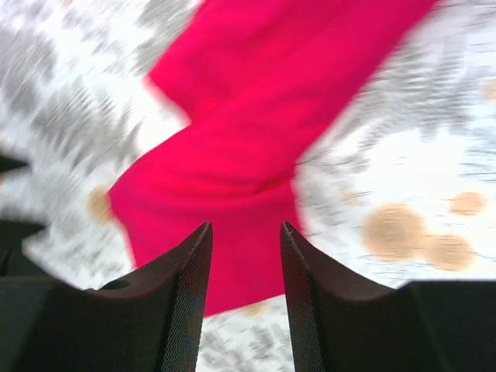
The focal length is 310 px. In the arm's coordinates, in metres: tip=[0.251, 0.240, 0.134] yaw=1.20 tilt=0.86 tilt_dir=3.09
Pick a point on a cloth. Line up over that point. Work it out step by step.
Cloth: at (232, 146)
Going straight down, the gripper lands at: (291, 205)
Offset right in the picture ~ -0.045 m
Offset up in the picture ~ 0.047 m
Picture right, in the arm's axes = (cos(yaw), sin(yaw)) = (cos(1.20), sin(1.20)) = (0.362, 0.932)
Picture up, in the arm's axes = (-sin(yaw), cos(yaw)) = (-0.932, 0.362)
Move = offset right * picture right + offset up * picture up = -0.045 * (0.362, 0.932) + 0.047 * (-0.932, 0.362) = (-0.060, -0.025) m
Target = tip + move = (0.251, 0.240) + (-0.060, -0.025) = (0.191, 0.215) m
Distance to move = sqrt((-0.060)**2 + (-0.025)**2) = 0.065 m
Lined up before the move (within 0.02 m)? 0.065 >= 0.02, so no
